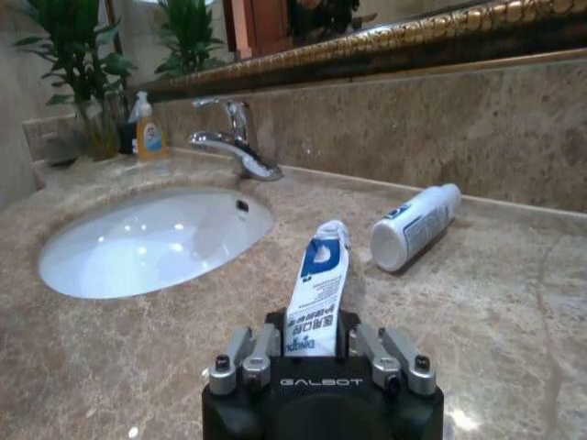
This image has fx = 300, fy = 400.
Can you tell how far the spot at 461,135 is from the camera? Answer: 39.5 centimeters
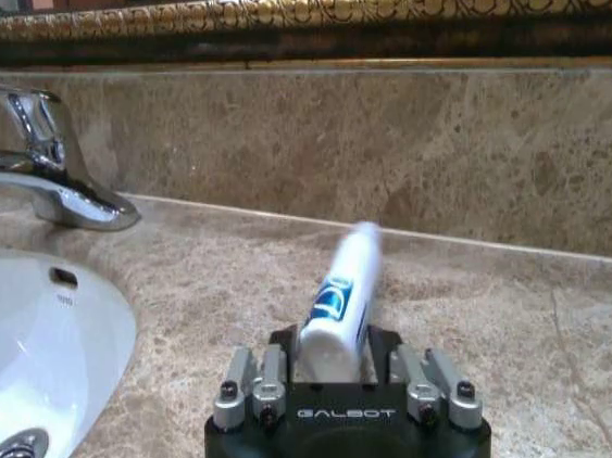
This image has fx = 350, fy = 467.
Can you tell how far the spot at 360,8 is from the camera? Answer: 31.2 centimeters
